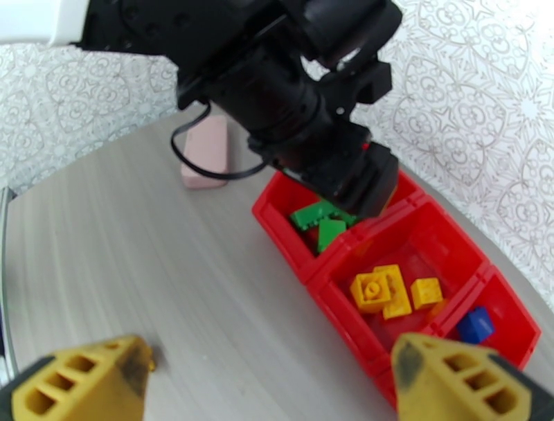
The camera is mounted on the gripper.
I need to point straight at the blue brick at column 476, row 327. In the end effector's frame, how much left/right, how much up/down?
Right by 22.8 cm; down by 14.3 cm
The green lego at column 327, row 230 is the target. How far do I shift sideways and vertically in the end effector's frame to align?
Right by 6.0 cm; down by 8.7 cm
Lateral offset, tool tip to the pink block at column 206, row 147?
Left by 10.9 cm
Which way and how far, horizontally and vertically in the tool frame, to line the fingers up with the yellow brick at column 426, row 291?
Right by 17.4 cm; down by 13.1 cm
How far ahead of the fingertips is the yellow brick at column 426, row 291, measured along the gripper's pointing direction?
16.0 cm
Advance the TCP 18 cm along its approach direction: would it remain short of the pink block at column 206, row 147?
Yep
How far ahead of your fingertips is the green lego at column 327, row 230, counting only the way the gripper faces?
23.1 cm
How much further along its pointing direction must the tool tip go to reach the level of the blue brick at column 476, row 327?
9.9 cm
